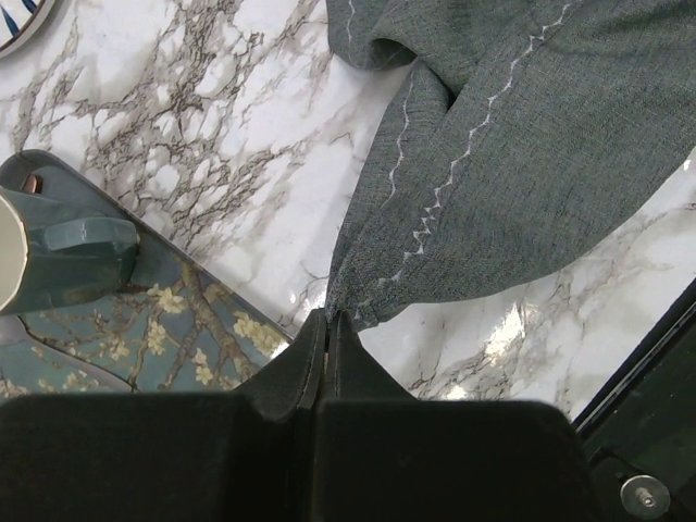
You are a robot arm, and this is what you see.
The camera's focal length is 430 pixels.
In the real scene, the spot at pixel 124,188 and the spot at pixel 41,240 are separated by 12.0 centimetres, point to point.
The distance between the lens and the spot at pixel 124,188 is 35.6 centimetres.
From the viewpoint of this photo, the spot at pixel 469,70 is 24.9 centimetres away.
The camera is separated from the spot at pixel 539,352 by 29.9 centimetres.
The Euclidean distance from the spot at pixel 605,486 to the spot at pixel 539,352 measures 10.1 centimetres.
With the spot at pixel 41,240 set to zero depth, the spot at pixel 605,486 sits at 4.4 centimetres.
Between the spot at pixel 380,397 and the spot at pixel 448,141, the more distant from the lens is the spot at pixel 448,141.
